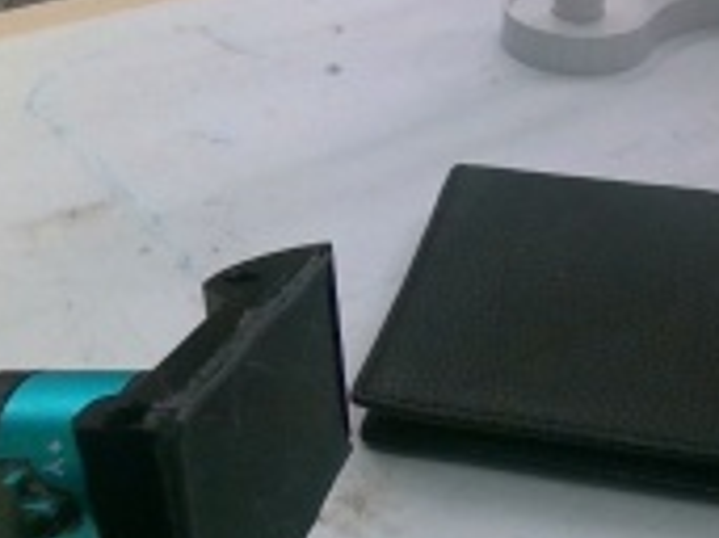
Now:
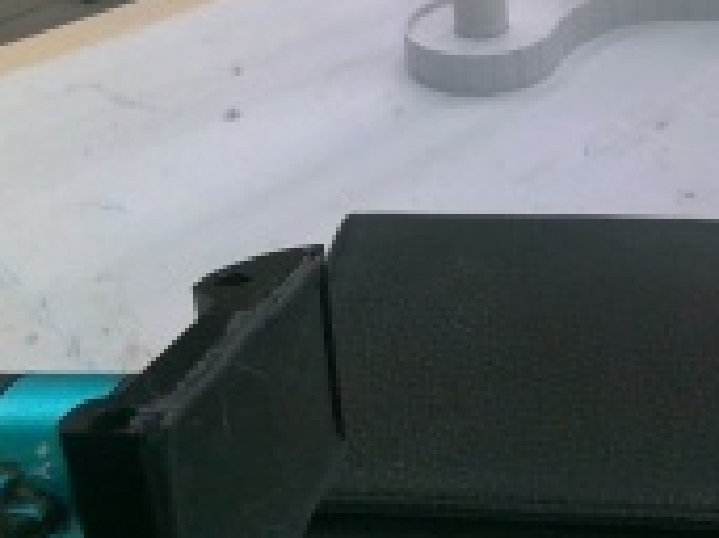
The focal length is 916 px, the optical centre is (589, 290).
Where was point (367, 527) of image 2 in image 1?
[467, 450]
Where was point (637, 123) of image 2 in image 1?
out of view
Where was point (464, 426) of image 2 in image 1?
[570, 362]
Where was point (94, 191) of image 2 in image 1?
[203, 124]
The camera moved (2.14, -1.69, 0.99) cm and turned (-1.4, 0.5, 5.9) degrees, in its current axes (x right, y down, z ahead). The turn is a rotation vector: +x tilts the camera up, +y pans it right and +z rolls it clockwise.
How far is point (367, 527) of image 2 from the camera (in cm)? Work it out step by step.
Same point in image 1: (467, 450)
Lens distortion: small
Corrected for the turn = (467, 450) rotated by (1.4, -0.5, -5.9) degrees = (475, 439)
Shift in x = 475 − 367 = 108 px
Pixels from centre = 475 − 589 = -114 px
Depth = (focal length × move right − pixels from centre × move ahead) / shift = (916 × 2.14 − (-114) × 0.99) / 108 = (1960.24 − (-112.86)) / 108 = 2073.1 / 108 = 19.2 cm
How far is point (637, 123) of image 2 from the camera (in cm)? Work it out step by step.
Same point in image 1: out of view, so can't triangulate
Depth by eye ≈ 31.5 cm
